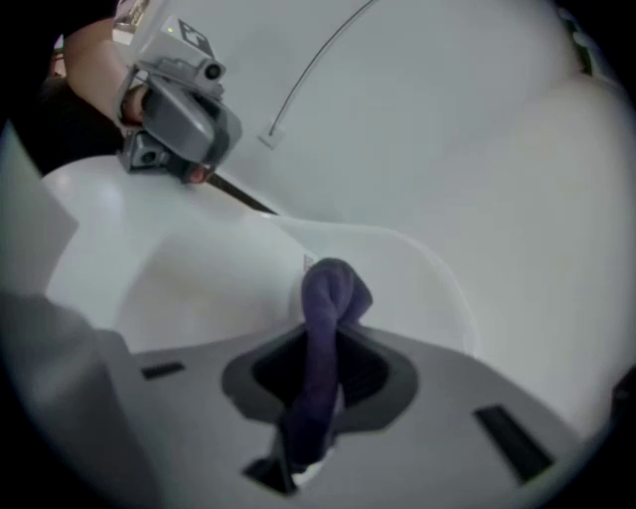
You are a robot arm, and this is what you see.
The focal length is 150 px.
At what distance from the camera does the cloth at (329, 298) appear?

10.4 cm or so.

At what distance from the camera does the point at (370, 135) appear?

48.1 cm or so.

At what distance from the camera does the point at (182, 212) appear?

11.5 cm or so.

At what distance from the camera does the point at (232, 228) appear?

15.3 cm or so.

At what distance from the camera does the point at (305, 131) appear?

48.9 cm or so.

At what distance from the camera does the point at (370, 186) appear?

62.0 cm or so.

